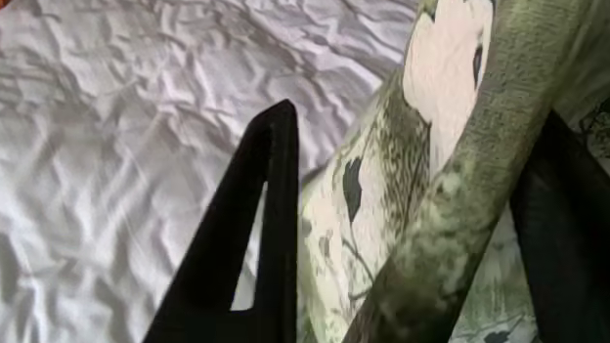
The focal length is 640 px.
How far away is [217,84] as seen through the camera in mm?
754

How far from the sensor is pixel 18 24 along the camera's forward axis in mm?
771

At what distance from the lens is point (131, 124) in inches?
27.88

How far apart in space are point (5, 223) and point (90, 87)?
0.616ft

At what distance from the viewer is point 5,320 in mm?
570

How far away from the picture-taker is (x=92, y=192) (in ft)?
2.14

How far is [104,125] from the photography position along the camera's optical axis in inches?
27.70

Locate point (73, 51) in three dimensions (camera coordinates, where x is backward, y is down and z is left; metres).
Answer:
(-0.759, -0.144, 0.275)

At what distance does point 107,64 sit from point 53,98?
0.246 feet

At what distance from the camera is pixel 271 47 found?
0.80m

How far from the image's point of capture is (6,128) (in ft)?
2.24

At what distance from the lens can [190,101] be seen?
2.421ft

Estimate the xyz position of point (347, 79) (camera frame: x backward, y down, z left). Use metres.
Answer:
(-0.783, -0.115, -0.053)

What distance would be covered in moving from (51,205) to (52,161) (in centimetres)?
5.4

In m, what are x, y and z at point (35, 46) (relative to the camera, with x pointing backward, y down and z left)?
(-0.757, -0.149, 0.319)
